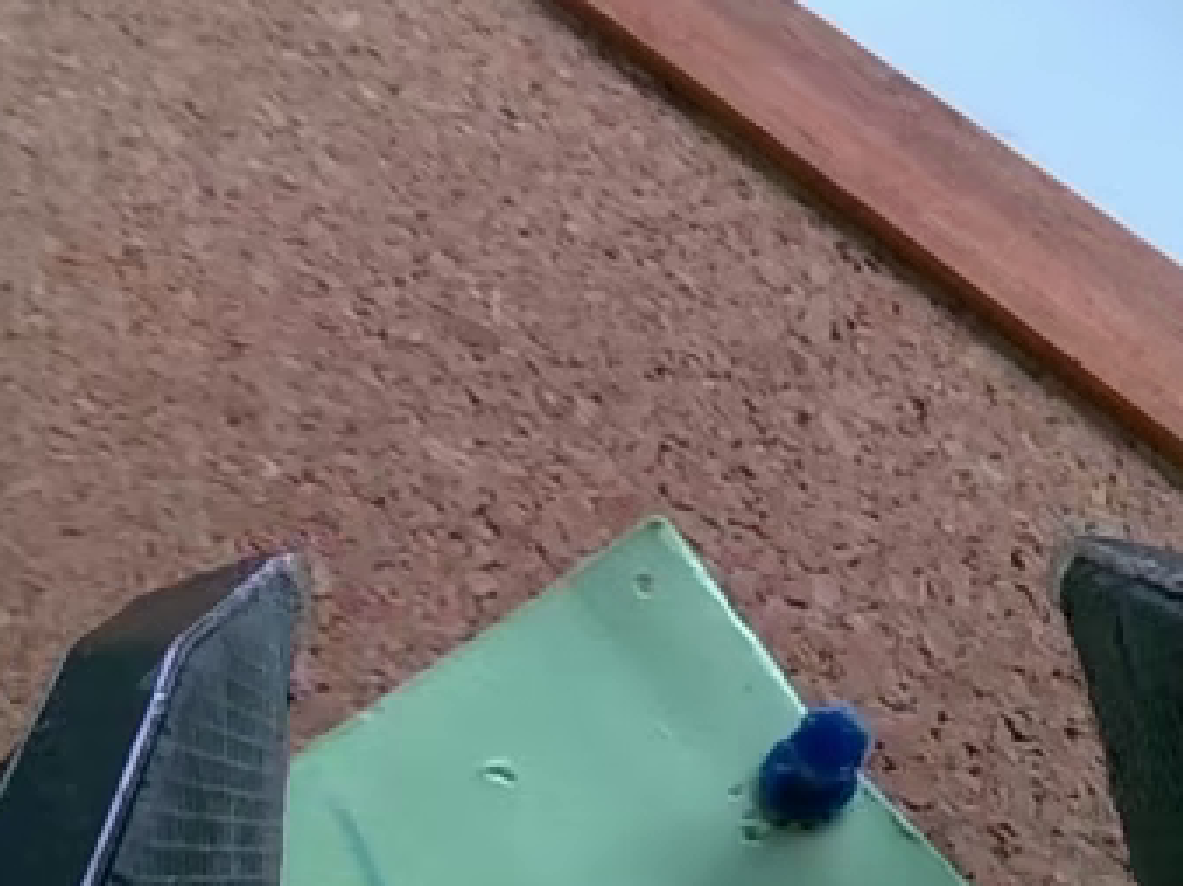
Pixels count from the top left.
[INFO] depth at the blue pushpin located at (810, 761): 107 millimeters.
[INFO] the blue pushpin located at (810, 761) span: 11 millimeters.
